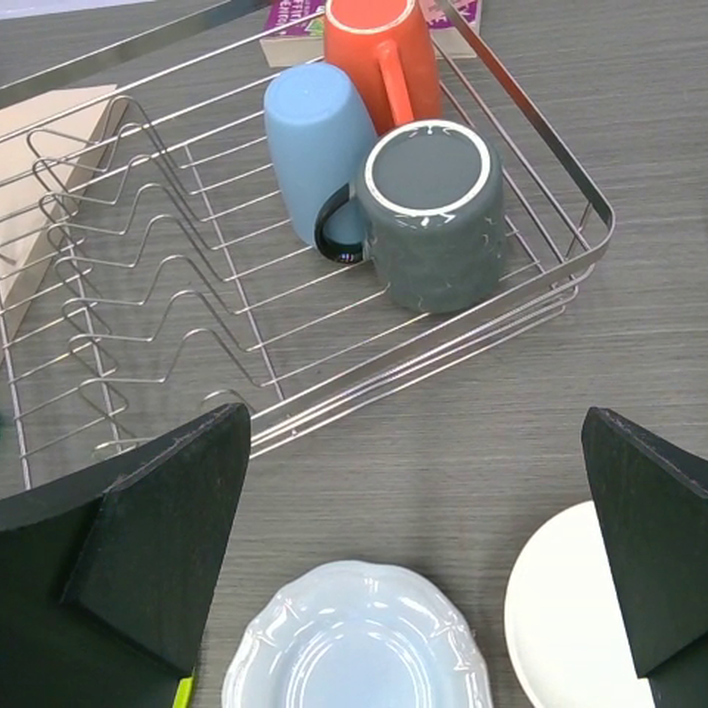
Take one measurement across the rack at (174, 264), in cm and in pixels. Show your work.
True size ~ 30.1 cm
Opposite edges: (162, 27), (316, 428)
Size in the image = sqrt((316 - 162)**2 + (428 - 27)**2) = 430 px
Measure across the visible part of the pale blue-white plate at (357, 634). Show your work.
True size ~ 12.8 cm
Opposite edges: (244, 634), (471, 634)
Size in the image = 471 - 244 = 227 px
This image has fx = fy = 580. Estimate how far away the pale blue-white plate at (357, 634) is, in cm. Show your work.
Distance from the camera = focal length * true size / size in the image = 580 * 12.8 / 227 = 32.7 cm
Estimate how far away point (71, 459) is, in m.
0.407
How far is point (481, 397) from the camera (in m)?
0.384
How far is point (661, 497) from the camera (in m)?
0.100
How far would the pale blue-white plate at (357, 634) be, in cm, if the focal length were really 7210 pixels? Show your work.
Distance from the camera = focal length * true size / size in the image = 7210 * 12.8 / 227 = 406.6 cm
